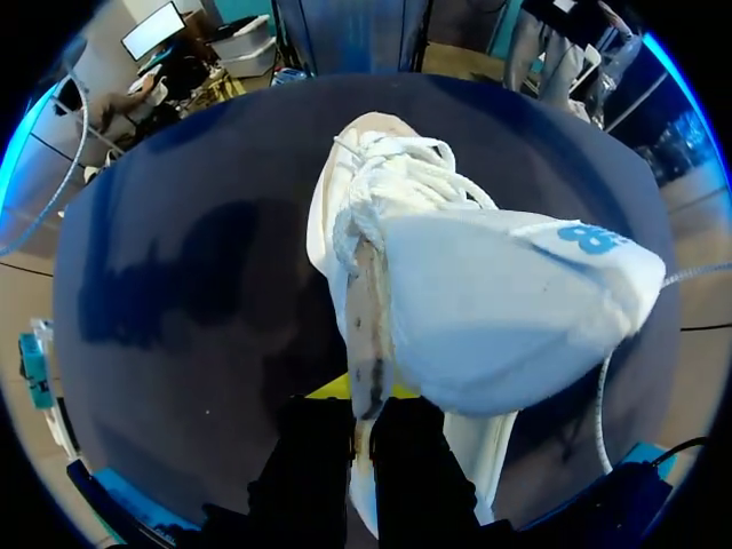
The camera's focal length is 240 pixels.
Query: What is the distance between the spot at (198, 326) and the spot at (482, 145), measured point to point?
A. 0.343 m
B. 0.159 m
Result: A
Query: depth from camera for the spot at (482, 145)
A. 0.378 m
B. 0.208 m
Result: B
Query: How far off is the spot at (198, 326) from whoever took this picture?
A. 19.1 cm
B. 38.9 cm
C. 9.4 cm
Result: A
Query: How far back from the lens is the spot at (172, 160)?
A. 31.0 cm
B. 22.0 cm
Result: B
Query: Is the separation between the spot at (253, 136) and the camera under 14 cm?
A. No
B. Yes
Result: A
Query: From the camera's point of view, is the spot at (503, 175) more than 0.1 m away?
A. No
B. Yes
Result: B
